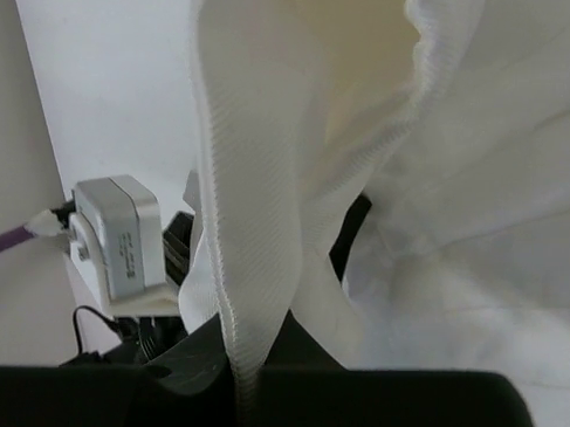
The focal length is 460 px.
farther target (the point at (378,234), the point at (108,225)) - the point at (378,234)
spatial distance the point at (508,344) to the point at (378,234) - 3.6 inches
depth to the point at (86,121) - 23.4 inches
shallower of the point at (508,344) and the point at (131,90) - the point at (508,344)
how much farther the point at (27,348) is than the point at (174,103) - 17.9 inches
